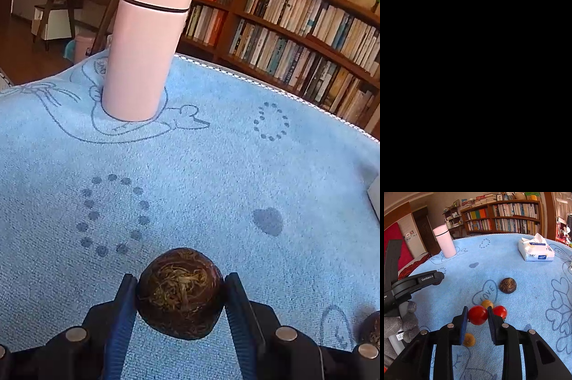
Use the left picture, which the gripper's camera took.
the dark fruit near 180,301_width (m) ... 0.04
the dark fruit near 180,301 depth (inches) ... 4
